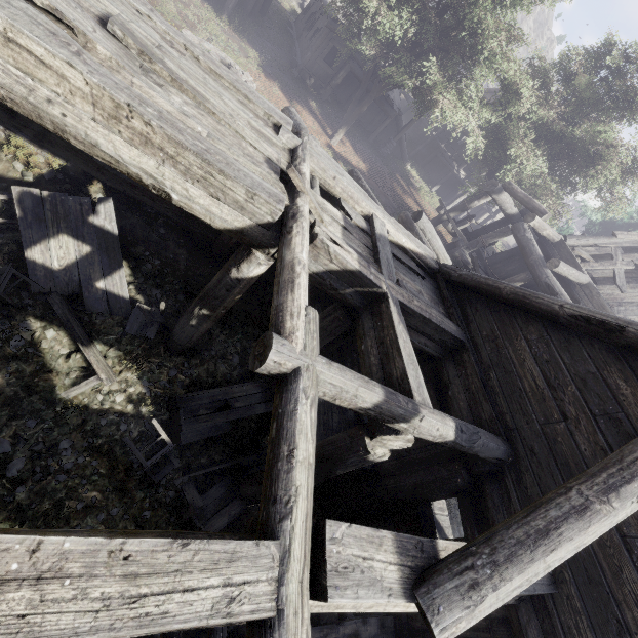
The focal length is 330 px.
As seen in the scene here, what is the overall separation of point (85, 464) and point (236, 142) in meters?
5.74

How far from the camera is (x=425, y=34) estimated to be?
14.9 m

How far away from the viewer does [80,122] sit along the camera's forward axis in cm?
344

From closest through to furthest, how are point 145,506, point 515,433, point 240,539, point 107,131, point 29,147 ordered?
point 240,539, point 107,131, point 515,433, point 145,506, point 29,147

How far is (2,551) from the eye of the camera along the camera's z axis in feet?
4.72

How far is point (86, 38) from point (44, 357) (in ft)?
15.7

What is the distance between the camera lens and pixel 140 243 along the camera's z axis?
724 cm

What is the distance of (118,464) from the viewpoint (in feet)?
19.1

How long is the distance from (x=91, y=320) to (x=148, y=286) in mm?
1290

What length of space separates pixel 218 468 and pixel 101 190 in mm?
6375

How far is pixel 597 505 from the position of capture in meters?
2.89

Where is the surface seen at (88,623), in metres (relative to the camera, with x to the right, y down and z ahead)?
(-1.05, 1.39, 1.51)

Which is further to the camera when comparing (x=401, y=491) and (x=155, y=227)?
(x=155, y=227)

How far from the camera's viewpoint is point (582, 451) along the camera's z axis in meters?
4.75

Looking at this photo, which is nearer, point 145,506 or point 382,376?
point 382,376

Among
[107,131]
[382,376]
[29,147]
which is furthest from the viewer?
[29,147]

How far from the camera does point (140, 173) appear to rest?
3849 mm

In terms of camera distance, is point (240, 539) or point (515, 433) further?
point (515, 433)

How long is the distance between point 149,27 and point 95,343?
16.8ft

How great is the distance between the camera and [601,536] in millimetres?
4234

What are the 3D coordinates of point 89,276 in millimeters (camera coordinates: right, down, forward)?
(-4359, -809, 6269)

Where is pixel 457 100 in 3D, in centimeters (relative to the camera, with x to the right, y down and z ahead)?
(585, -919, 1376)

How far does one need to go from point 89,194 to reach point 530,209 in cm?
1454
